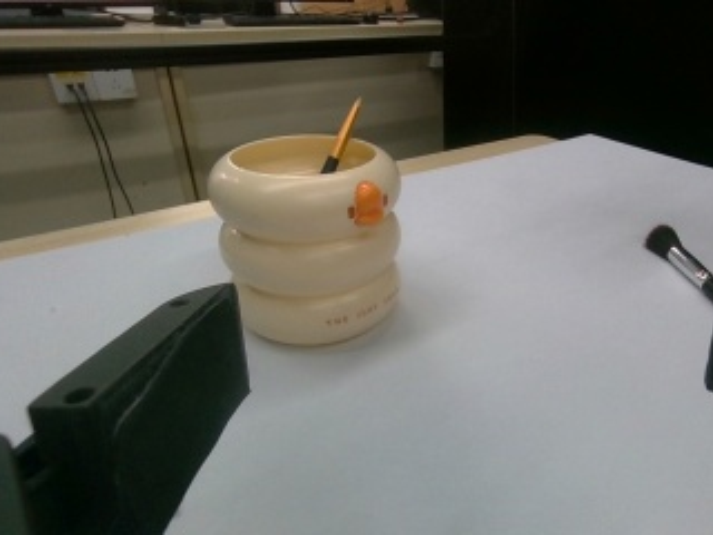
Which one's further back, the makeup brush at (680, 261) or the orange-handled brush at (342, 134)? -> the makeup brush
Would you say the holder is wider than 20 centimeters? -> nope
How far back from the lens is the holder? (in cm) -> 23.7 centimeters
